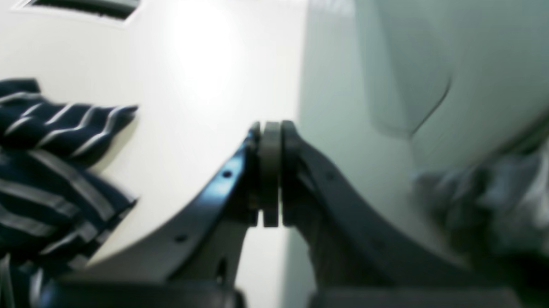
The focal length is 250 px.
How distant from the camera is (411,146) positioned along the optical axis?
345 mm

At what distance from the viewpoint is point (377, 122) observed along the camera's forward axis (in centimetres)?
36.2

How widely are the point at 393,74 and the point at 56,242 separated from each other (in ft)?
1.611

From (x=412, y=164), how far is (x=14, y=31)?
60.1cm

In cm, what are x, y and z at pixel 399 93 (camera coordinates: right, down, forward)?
(20.0, -9.7, 40.1)

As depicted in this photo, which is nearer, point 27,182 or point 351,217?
point 351,217

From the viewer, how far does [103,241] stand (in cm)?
23.1

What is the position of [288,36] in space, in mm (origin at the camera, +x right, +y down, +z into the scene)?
(25, -209, 447)

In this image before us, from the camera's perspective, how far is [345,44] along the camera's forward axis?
45.7cm

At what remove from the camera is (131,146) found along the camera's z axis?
0.962ft

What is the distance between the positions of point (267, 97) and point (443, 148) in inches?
9.09

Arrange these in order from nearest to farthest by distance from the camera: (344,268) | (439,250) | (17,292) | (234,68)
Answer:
1. (344,268)
2. (17,292)
3. (439,250)
4. (234,68)

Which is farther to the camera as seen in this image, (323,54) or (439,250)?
(323,54)

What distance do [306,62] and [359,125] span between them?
0.144 metres

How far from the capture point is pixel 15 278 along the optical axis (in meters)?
0.193

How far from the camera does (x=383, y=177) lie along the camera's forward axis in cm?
31.4

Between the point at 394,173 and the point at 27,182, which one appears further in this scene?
the point at 394,173

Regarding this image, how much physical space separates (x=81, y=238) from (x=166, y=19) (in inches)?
14.53

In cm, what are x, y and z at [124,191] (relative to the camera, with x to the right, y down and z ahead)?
(-15.5, 3.9, 26.2)

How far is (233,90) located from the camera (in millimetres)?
360

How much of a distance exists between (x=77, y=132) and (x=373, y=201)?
0.325m

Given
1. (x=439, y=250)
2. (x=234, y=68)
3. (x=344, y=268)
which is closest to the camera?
(x=344, y=268)

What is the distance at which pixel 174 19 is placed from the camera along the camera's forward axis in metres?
0.433
